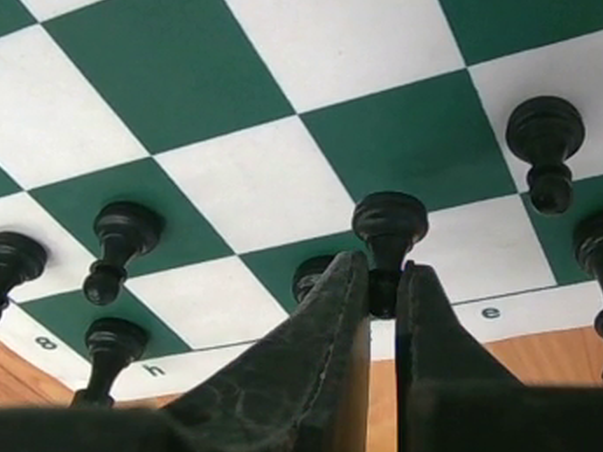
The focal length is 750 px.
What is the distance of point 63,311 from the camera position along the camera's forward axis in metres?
0.230

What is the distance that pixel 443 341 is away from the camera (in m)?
0.096

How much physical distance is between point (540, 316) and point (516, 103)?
0.249 feet

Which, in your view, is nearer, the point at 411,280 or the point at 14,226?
the point at 411,280

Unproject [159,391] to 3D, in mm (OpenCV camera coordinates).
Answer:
(-45, 54, 261)

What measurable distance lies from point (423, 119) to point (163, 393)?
151 millimetres

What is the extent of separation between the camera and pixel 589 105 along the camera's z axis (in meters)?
0.142

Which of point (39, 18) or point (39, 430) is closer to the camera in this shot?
point (39, 430)

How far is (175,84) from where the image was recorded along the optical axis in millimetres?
156

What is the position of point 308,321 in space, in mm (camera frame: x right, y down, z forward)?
(1, 13, 106)

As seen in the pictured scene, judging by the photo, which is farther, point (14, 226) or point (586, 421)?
point (14, 226)

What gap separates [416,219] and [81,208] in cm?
8.5

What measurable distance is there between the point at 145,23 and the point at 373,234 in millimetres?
59

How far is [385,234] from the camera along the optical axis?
5.84 inches

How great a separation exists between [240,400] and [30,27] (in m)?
0.101

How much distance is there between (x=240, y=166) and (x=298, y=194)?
0.015 m

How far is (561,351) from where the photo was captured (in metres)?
0.212

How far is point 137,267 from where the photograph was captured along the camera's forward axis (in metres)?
0.208

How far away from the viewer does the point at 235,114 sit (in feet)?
0.525

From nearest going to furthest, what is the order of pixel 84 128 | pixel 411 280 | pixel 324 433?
pixel 324 433
pixel 411 280
pixel 84 128

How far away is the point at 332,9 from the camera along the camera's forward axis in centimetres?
13.6

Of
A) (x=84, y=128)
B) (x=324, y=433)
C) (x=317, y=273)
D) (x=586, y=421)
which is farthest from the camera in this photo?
(x=317, y=273)

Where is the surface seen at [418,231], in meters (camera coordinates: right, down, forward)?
(0.025, 0.001, 0.155)
